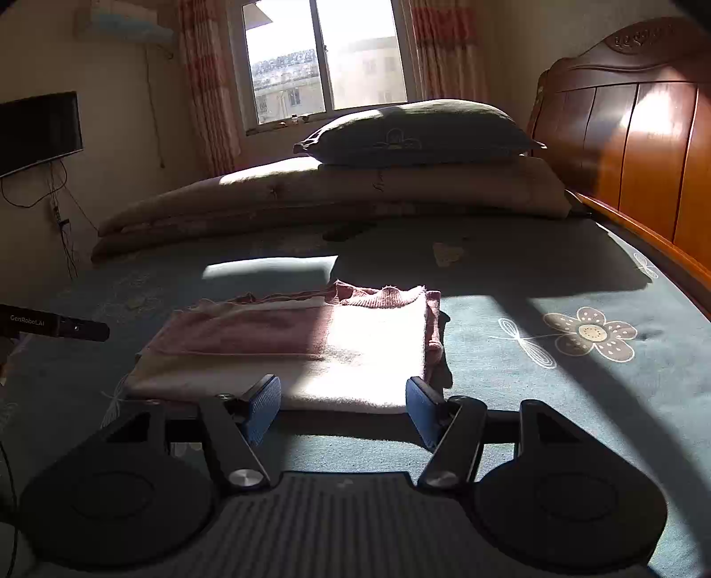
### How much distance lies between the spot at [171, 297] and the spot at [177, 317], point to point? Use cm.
16.4 cm

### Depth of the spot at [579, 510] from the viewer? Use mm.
40 mm

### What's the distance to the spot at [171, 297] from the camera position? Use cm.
71.0 cm

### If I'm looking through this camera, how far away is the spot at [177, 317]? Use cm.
57.9 cm

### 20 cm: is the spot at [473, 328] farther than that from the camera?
yes

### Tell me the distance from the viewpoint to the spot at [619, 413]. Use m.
0.260 m

